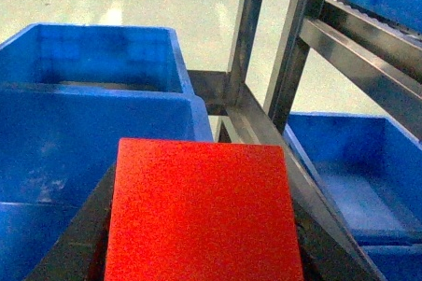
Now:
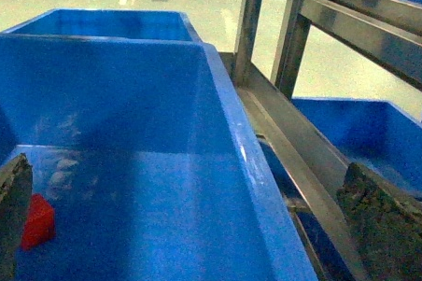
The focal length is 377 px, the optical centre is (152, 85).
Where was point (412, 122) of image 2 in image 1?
[410, 142]
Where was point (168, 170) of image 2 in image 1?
hidden
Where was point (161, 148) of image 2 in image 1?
hidden
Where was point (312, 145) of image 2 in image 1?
[310, 200]
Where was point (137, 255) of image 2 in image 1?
out of view
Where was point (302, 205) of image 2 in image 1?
hidden
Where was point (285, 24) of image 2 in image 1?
[282, 45]
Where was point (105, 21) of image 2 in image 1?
[88, 37]
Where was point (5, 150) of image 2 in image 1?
out of view
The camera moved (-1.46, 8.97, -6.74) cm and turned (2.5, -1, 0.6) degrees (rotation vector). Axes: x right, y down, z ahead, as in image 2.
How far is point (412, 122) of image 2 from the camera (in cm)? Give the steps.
In image 1: (410, 142)
Lens distortion: small
Corrected for the turn = (410, 142) rotated by (-2.5, 1, -0.6) degrees = (422, 157)
Shift in y = 157 - 122 = 35 px
Pixels from centre = 157 - 85 = 72 px
Depth = (focal length * move down - pixels from centre * move ahead) / shift = (377 * 8.97 - 72 * (-6.74)) / 35 = (3381.69 - (-485.28)) / 35 = 3866.97 / 35 = 110.5 cm
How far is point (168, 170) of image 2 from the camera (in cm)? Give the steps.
In image 1: hidden, so can't triangulate
Depth by eye ≈ 52.2 cm
